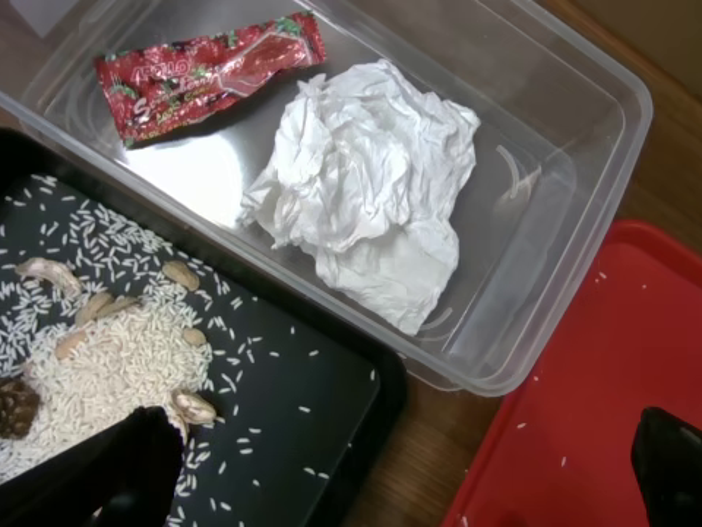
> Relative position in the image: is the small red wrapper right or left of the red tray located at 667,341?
left
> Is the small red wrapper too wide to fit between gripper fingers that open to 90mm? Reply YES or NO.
NO
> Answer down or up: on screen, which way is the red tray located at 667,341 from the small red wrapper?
down
